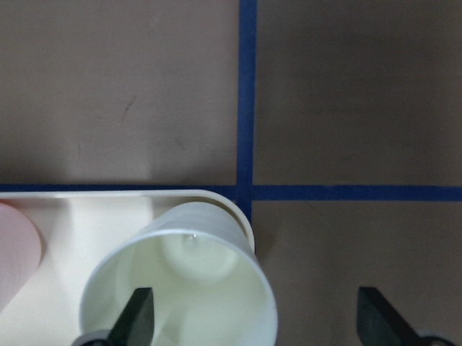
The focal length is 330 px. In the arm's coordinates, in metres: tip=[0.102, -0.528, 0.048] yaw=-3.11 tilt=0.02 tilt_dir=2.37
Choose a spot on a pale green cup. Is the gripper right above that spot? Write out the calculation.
Pale green cup: pixel (181, 282)
Where the gripper would land: (251, 253)
Error right in the picture ≈ -0.045 m
Error up in the picture ≈ -0.017 m
Picture right, in the arm's axes = (cos(yaw), sin(yaw)) = (cos(-3.11), sin(-3.11)) = (-1.000, -0.032)
Picture up, in the arm's axes = (-sin(yaw), cos(yaw)) = (0.032, -1.000)
Move = error right × picture right + error up × picture up = -0.045 × (-1.000, -0.032) + (-0.017) × (0.032, -1.000) = (0.044, 0.018) m
Target = tip + move = (0.102, -0.528) + (0.044, 0.018) = (0.146, -0.510) m
Length of the move = √(0.044² + 0.018²) = 0.048 m
Lined up (within 0.02 m)? 0.048 ≥ 0.02, so no
